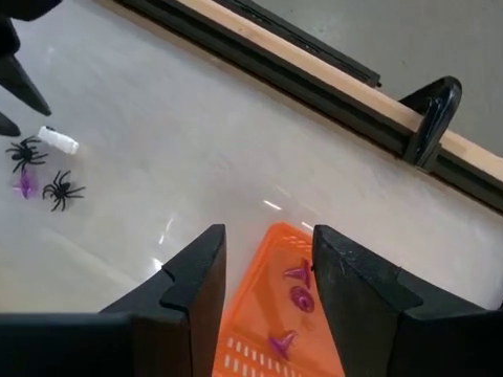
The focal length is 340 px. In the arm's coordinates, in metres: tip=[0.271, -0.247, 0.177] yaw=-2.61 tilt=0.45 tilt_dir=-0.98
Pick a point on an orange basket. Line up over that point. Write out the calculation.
Orange basket: at (262, 315)
Going straight down, the gripper lands at: (264, 227)
Offset right in the picture ≈ -0.001 m
Offset up in the picture ≈ -0.071 m
Picture right, in the arm's axes = (cos(yaw), sin(yaw)) = (cos(-2.61), sin(-2.61)) = (-0.862, -0.507)
Picture up, in the arm's axes = (-sin(yaw), cos(yaw)) = (0.507, -0.862)
Move = offset right * picture right + offset up * picture up = -0.001 * (-0.862, -0.507) + (-0.071) * (0.507, -0.862) = (-0.035, 0.062) m
Goal = tip + move = (0.271, -0.247) + (-0.035, 0.062) = (0.236, -0.185) m
Distance to move = sqrt((-0.035)^2 + 0.062^2) = 0.071 m
Already lined up (within 0.02 m)? 0.071 >= 0.02, so no
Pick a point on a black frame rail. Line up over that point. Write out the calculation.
Black frame rail: at (432, 101)
Going straight down, the gripper lands at: (264, 227)
Offset right in the picture ≈ 0.136 m
Offset up in the picture ≈ 0.102 m
Picture right, in the arm's axes = (cos(yaw), sin(yaw)) = (cos(-2.61), sin(-2.61)) = (-0.862, -0.507)
Picture up, in the arm's axes = (-sin(yaw), cos(yaw)) = (0.507, -0.862)
Move = offset right * picture right + offset up * picture up = 0.136 * (-0.862, -0.507) + 0.102 * (0.507, -0.862) = (-0.066, -0.157) m
Goal = tip + move = (0.271, -0.247) + (-0.066, -0.157) = (0.205, -0.404) m
Distance to move = sqrt((-0.066)^2 + (-0.157)^2) = 0.170 m
Already lined up (within 0.02 m)? 0.170 >= 0.02, so no
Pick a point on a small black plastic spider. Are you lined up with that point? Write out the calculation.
Small black plastic spider: at (57, 187)
Going straight down, the gripper lands at: (264, 227)
Offset right in the picture ≈ -0.171 m
Offset up in the picture ≈ 0.032 m
Picture right, in the arm's axes = (cos(yaw), sin(yaw)) = (cos(-2.61), sin(-2.61)) = (-0.862, -0.507)
Picture up, in the arm's axes = (-sin(yaw), cos(yaw)) = (0.507, -0.862)
Move = offset right * picture right + offset up * picture up = -0.171 * (-0.862, -0.507) + 0.032 * (0.507, -0.862) = (0.164, 0.059) m
Goal = tip + move = (0.271, -0.247) + (0.164, 0.059) = (0.435, -0.188) m
Distance to move = sqrt(0.164^2 + 0.059^2) = 0.174 m
Lined up (within 0.02 m)? 0.174 >= 0.02, so no
